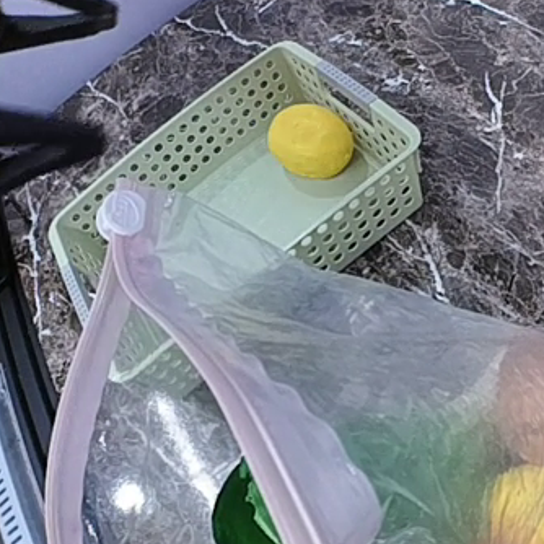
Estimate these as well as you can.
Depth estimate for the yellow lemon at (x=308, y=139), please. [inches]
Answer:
18.4 inches
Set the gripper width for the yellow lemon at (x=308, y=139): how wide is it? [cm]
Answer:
7.4 centimetres
